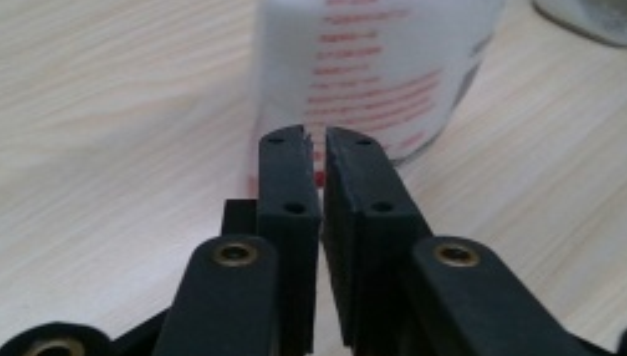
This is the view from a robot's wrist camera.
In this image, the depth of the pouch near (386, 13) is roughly 149 mm.
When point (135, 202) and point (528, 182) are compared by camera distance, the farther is point (528, 182).
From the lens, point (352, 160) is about 103 mm away.
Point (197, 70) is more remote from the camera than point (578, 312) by 54 mm.
